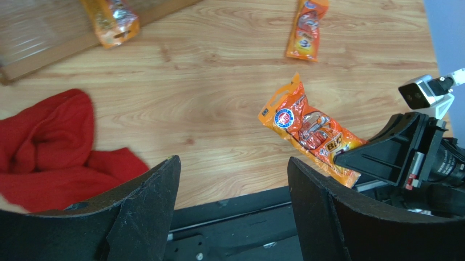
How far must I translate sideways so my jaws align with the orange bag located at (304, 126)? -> The off-center distance of the orange bag located at (304, 126) from the gripper centerline is 8.8 centimeters to the right.
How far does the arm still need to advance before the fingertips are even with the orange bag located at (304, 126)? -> Depth-wise, along the approach, the orange bag located at (304, 126) lies in front of the fingers by 12.2 centimeters.
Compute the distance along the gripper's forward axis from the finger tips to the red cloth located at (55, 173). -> Ignoring sideways offset, the red cloth located at (55, 173) is ahead of the fingertips along the gripper's pointing direction by 7.5 centimeters.
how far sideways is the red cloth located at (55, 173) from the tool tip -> In the left-right direction, the red cloth located at (55, 173) is displaced from the claw by 24.2 centimeters to the left.
